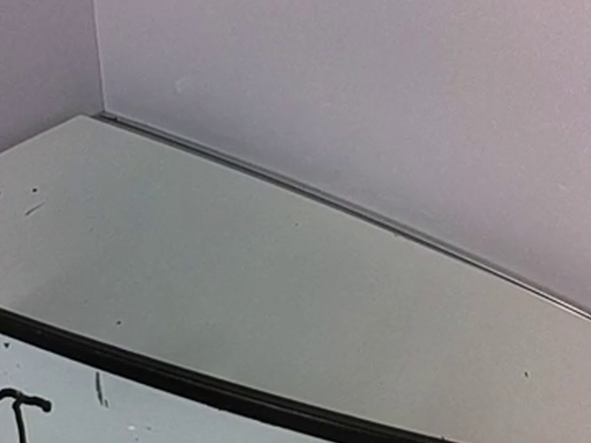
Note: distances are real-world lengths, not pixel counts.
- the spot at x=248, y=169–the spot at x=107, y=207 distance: 18.6 cm
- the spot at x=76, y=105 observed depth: 74.9 cm
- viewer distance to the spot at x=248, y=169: 67.6 cm
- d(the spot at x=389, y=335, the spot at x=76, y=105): 55.7 cm
